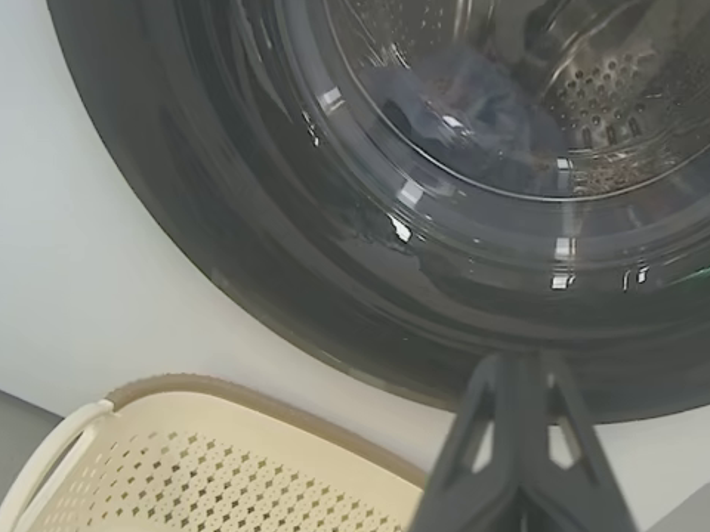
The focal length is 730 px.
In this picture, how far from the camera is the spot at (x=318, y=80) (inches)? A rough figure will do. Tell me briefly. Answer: Around 16in.
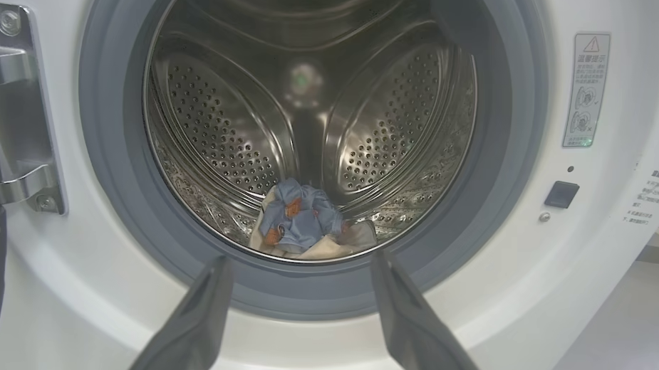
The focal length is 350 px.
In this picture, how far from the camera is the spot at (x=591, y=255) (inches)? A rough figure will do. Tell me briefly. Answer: Around 12in.
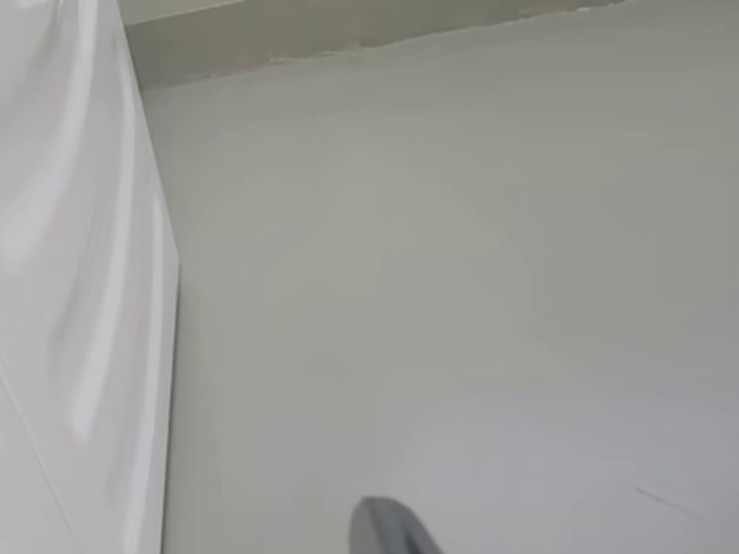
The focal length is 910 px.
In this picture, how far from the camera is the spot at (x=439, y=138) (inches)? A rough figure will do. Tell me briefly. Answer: Around 32in.
